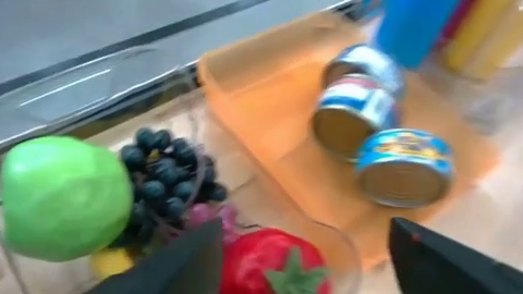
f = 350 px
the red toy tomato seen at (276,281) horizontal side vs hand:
left
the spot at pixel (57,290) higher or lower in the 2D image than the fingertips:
lower
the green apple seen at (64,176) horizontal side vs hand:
left
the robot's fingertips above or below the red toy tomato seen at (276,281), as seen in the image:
above
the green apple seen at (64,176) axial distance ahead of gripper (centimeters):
9
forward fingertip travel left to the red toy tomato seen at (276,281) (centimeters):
6
